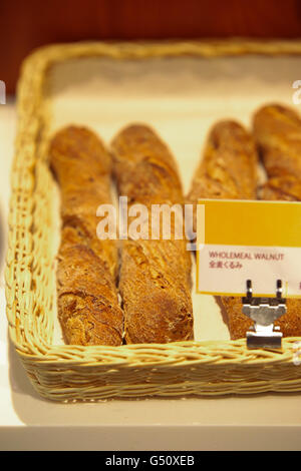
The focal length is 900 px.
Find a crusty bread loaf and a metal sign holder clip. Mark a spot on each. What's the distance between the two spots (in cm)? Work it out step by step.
Crusty bread loaf: pixel (82, 241), depth: about 77.7 cm
Metal sign holder clip: pixel (264, 318), depth: about 67.0 cm
Offset in the image plane: about 15.4 cm
Depth offset = 77.7 - 67.0 = 10.7 cm
Distance = sqrt(offset in the image plane^2 + depth offset^2) = sqrt(15.4^2 + 10.7^2) = 18.8 cm
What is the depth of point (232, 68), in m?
0.971
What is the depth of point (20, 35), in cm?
98.5
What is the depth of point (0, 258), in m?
0.812
